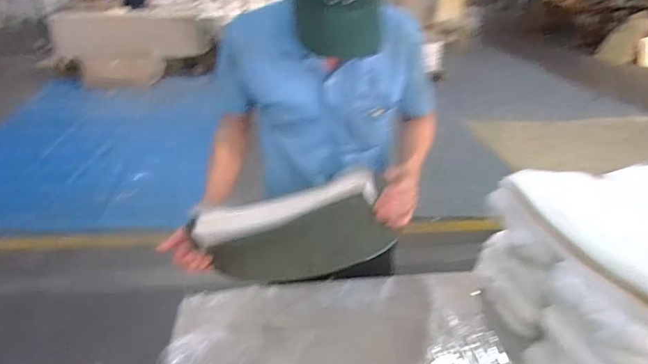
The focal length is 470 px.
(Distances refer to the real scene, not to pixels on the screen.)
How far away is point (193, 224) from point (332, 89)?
15.86 inches

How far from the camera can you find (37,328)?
6.545ft

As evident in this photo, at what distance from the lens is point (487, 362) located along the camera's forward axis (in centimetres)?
94.4

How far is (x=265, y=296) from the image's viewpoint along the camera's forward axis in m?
1.10

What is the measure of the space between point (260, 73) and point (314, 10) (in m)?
0.29

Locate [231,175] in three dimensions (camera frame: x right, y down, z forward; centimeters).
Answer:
(-22.2, -1.5, 112.0)

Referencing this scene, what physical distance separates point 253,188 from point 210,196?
0.342 feet

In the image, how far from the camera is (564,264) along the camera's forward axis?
80.0 cm

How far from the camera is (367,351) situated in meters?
0.98

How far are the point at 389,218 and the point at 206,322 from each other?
18.32 inches

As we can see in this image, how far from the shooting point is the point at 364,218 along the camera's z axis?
1047 mm

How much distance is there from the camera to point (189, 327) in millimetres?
1029

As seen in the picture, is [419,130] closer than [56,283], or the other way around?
[419,130]

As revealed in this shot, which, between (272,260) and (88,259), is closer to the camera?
(272,260)

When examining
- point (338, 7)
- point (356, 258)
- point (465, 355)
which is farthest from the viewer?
point (356, 258)

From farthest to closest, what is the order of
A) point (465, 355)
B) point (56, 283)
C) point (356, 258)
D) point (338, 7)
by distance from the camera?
point (56, 283) → point (356, 258) → point (465, 355) → point (338, 7)

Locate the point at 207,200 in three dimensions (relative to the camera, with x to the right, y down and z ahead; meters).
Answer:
(-0.279, 0.043, 1.111)

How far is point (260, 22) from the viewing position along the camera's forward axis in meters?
0.93

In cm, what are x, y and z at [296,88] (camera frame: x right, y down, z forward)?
(-5.9, -20.1, 100.1)

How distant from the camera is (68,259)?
2.22 meters

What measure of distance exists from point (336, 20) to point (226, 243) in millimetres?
529

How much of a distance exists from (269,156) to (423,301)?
0.50 metres

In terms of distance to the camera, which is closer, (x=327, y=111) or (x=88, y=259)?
(x=327, y=111)
